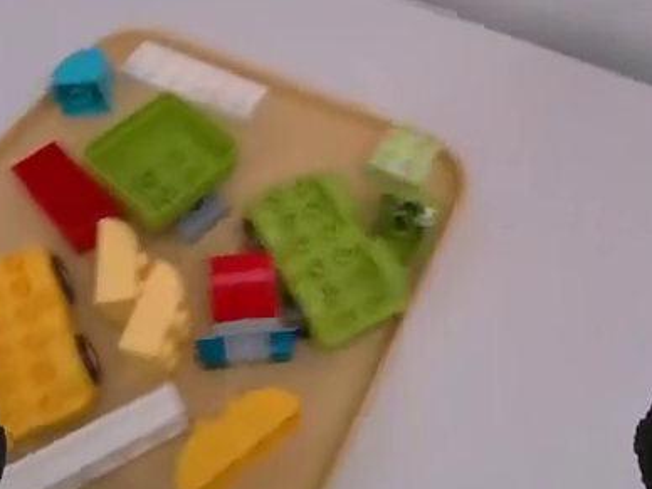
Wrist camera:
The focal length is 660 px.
- Identify the one closer to the camera: the white bar at (94, 444) or the red brick at (246, 286).
a: the white bar
b: the red brick
- a
- How far does the white plate at (195, 79) lie from the point of view of this shot?
a: 23.5 centimetres
b: 138.5 centimetres
c: 76.6 centimetres
d: 42.4 centimetres
- d
- In terms of depth, which comes first from the camera: the yellow curved brick at (234, 441) or the green wheeled plate at (328, 257)?
a: the green wheeled plate
b: the yellow curved brick
- b
- Estimate how far from the lens the surface at (12, 409) is.
a: 30.6 centimetres
b: 49.0 centimetres
c: 11.9 centimetres
d: 19.1 centimetres
- a
